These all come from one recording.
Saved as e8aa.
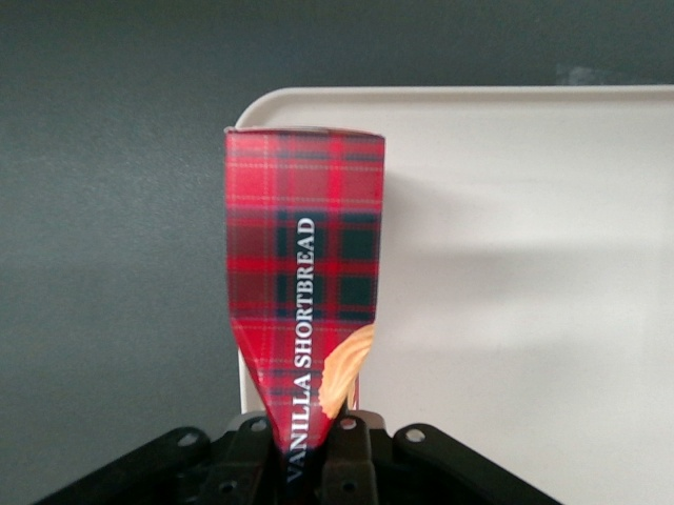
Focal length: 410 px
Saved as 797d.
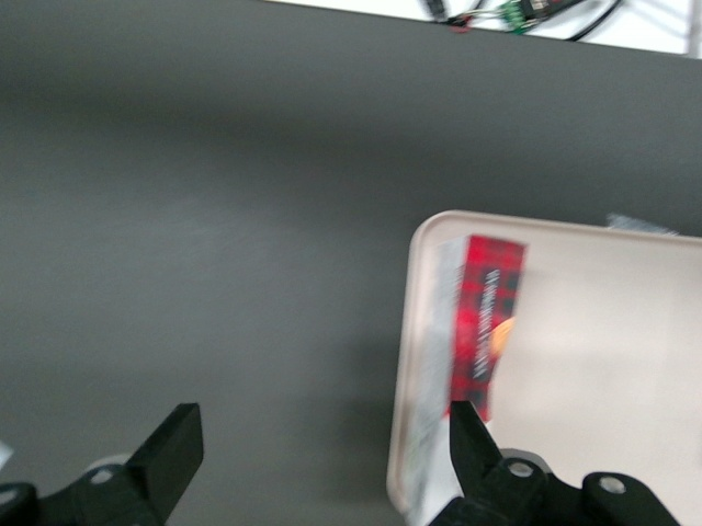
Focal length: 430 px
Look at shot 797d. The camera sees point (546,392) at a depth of 37.4 cm.
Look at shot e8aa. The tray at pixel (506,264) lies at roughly 23.1 cm from the camera.
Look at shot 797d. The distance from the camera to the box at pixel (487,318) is 26.1 cm.
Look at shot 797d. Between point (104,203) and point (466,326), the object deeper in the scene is point (104,203).
